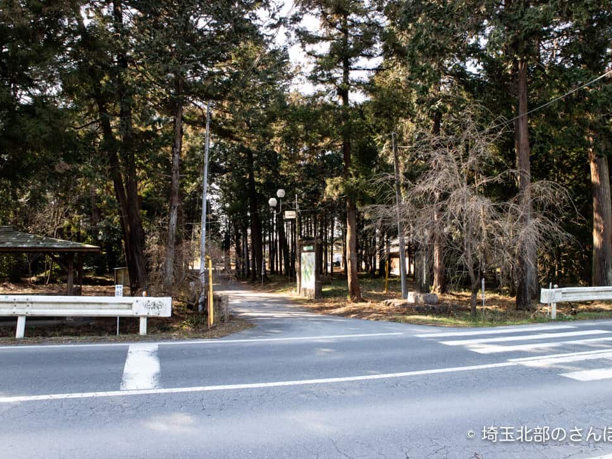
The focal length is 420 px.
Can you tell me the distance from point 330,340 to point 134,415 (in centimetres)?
525

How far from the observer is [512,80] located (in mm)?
17063

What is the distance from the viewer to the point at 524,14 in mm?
13784

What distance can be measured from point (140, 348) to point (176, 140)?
35.4 feet

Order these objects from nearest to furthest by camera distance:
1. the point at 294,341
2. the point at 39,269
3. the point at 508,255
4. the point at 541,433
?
the point at 541,433 → the point at 294,341 → the point at 508,255 → the point at 39,269

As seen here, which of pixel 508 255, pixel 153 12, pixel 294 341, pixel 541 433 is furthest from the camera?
pixel 153 12

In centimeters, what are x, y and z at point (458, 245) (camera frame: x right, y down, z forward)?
(504, 54, 1383)

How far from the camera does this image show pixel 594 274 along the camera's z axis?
57.4 ft

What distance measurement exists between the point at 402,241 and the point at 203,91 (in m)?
9.61

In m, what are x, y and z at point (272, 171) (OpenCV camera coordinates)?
(-3.04, -5.33, 38.98)

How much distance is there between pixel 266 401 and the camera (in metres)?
5.11

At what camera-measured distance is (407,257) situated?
4792cm

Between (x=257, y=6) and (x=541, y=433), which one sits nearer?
(x=541, y=433)

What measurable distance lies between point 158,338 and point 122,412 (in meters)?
5.03

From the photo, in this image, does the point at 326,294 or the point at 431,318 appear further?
the point at 326,294

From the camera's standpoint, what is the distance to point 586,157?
21.7 m

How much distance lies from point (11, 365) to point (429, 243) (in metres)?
11.1

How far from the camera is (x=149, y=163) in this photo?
18.5 metres

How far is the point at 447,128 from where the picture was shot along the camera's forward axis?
17.7 meters

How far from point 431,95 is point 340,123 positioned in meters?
3.97

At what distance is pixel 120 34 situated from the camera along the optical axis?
15496 millimetres

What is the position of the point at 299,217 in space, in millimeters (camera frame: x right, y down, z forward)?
(-538, -1149, 39327)

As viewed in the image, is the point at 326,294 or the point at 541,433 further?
the point at 326,294
